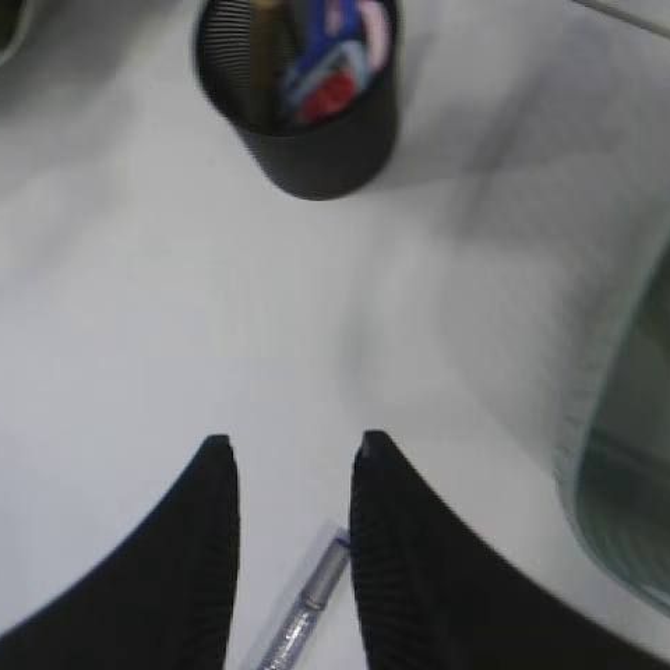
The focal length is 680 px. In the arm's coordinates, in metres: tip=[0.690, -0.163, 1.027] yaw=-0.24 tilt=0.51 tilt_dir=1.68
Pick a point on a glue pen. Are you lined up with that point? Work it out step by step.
Glue pen: at (311, 612)
Going straight down, the gripper lands at: (365, 379)
Error right in the image ≈ -0.027 m
Error up in the image ≈ -0.110 m
Image right, in the arm's axes = (cos(yaw), sin(yaw)) = (cos(-0.24), sin(-0.24)) = (0.971, -0.238)
Image up, in the arm's axes = (-sin(yaw), cos(yaw)) = (0.238, 0.971)
Move = error right × image right + error up × image up = -0.027 × (0.971, -0.238) + (-0.110) × (0.238, 0.971) = (-0.052, -0.100) m
Goal = tip + move = (0.690, -0.163) + (-0.052, -0.100) = (0.638, -0.263) m
Distance to move = √((-0.052)² + (-0.100)²) = 0.113 m
Lined up (within 0.02 m)? 0.113 ≥ 0.02, so no
